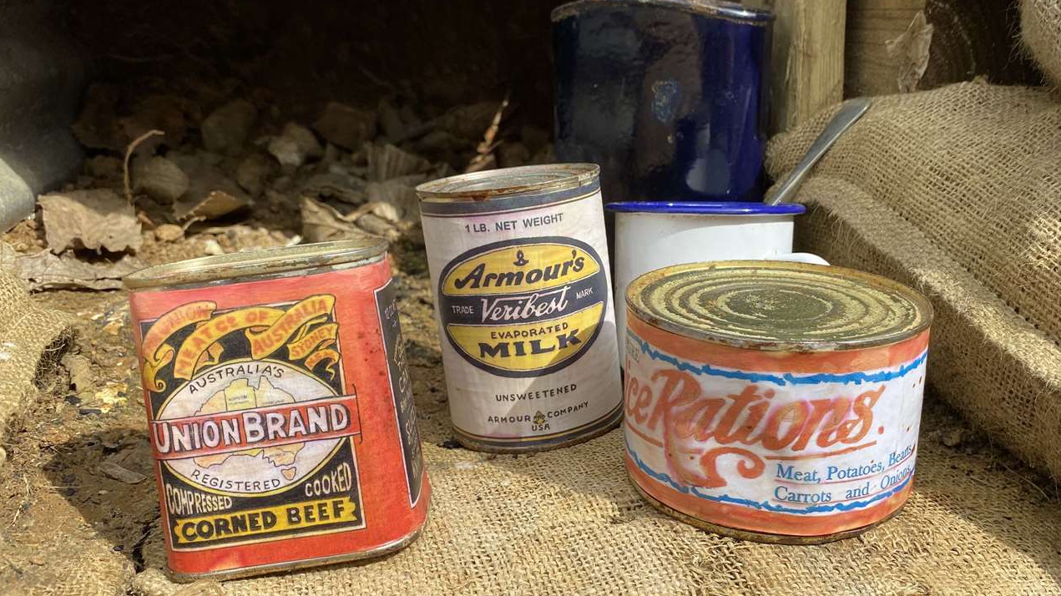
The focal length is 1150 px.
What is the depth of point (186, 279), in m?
0.39
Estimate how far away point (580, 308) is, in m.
0.48
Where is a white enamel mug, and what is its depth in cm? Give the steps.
Position in the image: (697, 239)
Endpoints: (615, 253), (805, 210)
Size in the image = √((805 − 615)² + (253 − 210)²) = 195 px
True size ≈ 8.6 cm
Depth = focal length × true size / size in the image = 1150 × 8.6 / 195 = 50.7 cm
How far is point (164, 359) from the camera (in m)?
0.40
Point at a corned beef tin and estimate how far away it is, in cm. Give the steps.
Position in the image: (279, 408)
Endpoints: (252, 252), (305, 564)
Size in the image = √((305 − 252)² + (564 − 252)²) = 316 px
True size ≈ 11.1 cm
Depth = focal length × true size / size in the image = 1150 × 11.1 / 316 = 40.4 cm
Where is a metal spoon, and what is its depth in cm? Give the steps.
Position in the image: (818, 149)
Endpoints: (769, 204), (864, 98)
Size in the image = √((864 − 769)² + (204 − 98)²) = 142 px
True size ≈ 6.8 cm
Depth = focal length × true size / size in the image = 1150 × 6.8 / 142 = 55.1 cm
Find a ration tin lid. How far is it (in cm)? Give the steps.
Position in the image: (779, 306)
Endpoints: (627, 296), (930, 315)
Size in the image = √((930 − 627)² + (315 − 296)²) = 304 px
True size ≈ 11.5 cm
Depth = focal length × true size / size in the image = 1150 × 11.5 / 304 = 43.5 cm
